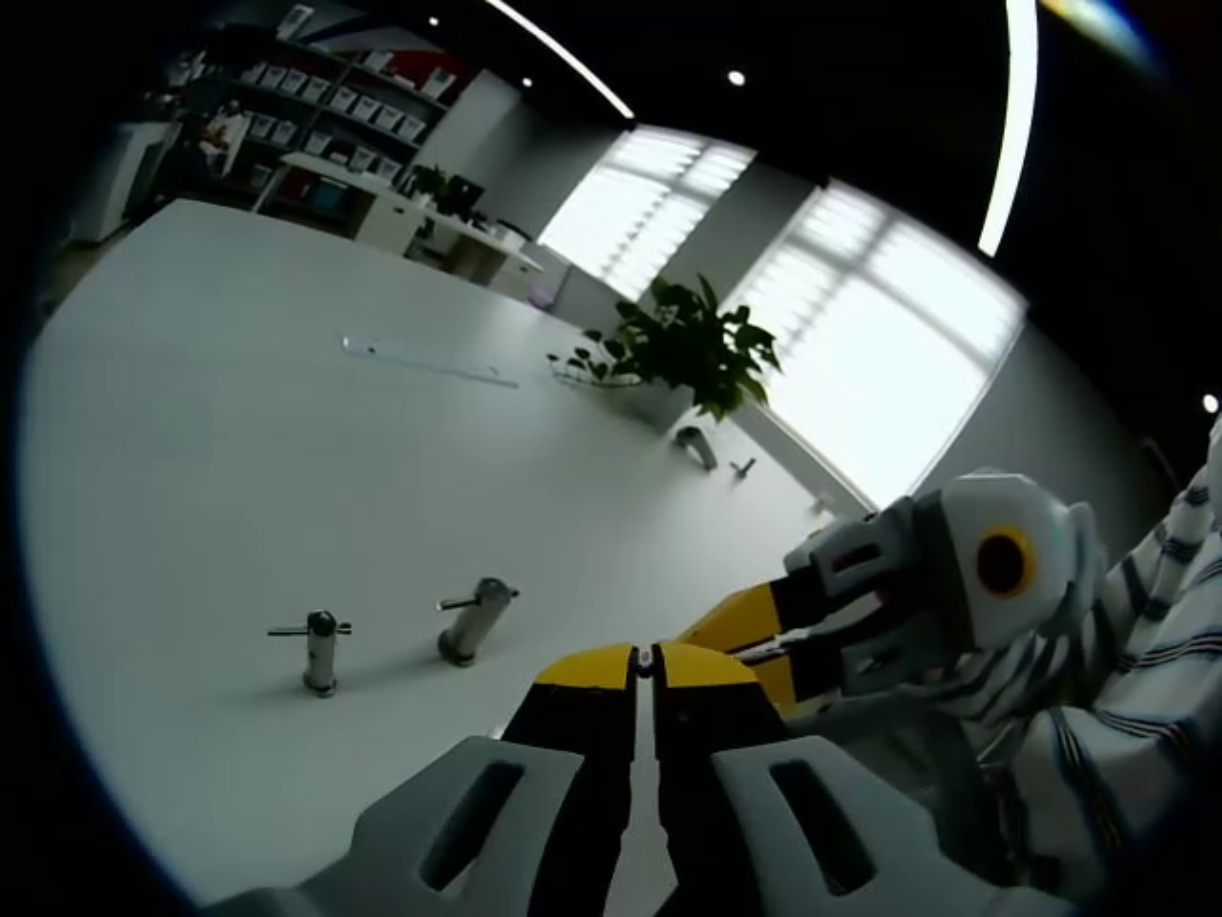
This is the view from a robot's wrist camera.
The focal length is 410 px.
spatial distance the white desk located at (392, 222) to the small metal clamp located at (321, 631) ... 113.2 inches
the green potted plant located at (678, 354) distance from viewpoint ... 35.1 inches
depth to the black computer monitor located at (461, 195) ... 106.3 inches
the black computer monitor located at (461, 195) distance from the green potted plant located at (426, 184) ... 21.8 inches
